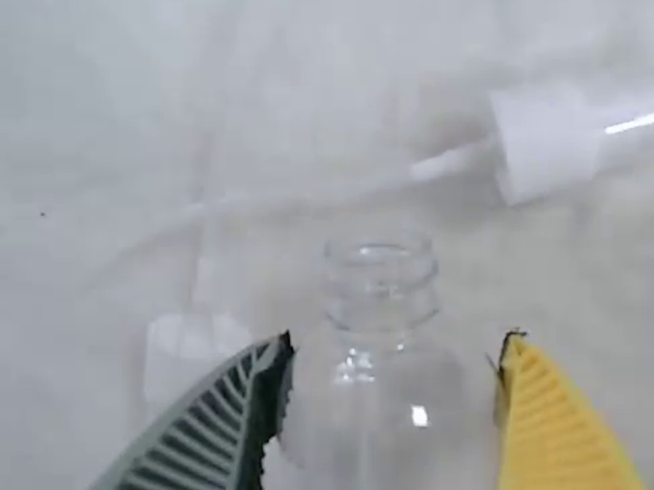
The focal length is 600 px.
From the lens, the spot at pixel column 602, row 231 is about thirteen centimetres away.
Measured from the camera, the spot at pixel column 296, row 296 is fifteen centimetres away.
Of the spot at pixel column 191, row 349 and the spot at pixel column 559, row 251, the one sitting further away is the spot at pixel column 191, row 349.
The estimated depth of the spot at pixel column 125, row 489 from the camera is nine centimetres.
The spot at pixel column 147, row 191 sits fifteen centimetres from the camera.
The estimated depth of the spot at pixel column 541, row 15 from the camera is thirteen centimetres.
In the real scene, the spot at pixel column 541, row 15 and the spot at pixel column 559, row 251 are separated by five centimetres, point to point.
